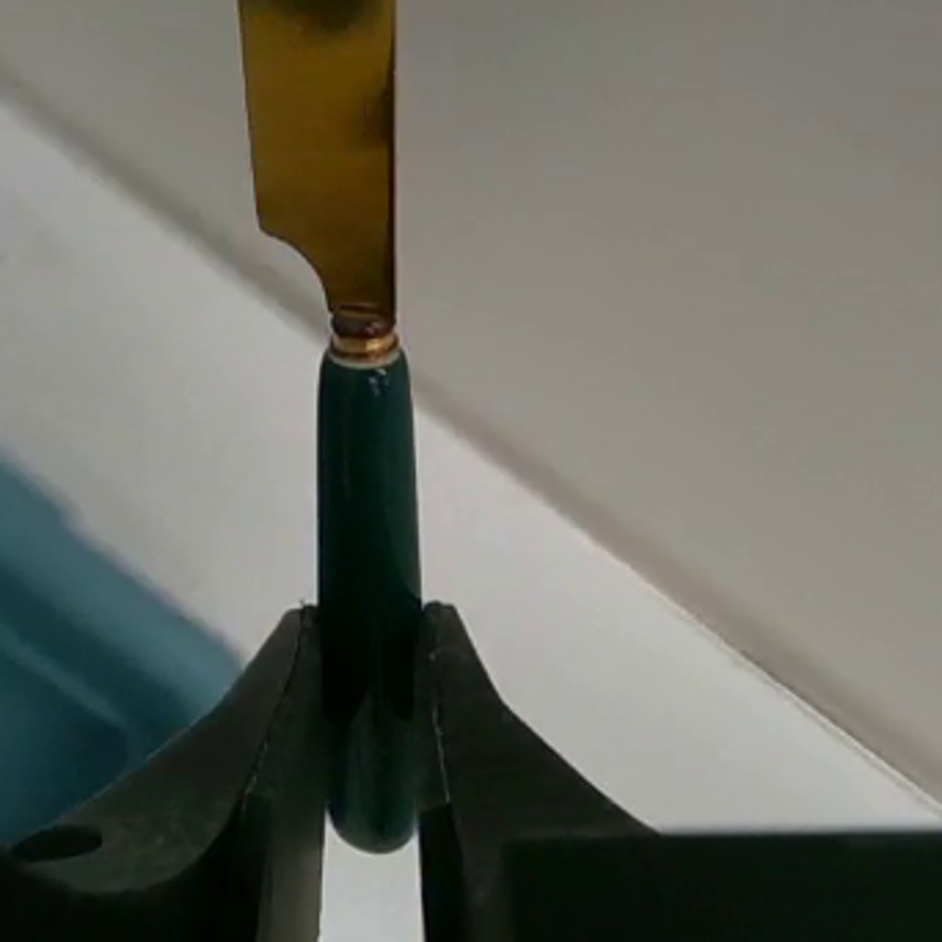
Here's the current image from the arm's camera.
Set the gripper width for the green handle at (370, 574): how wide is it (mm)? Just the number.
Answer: 12
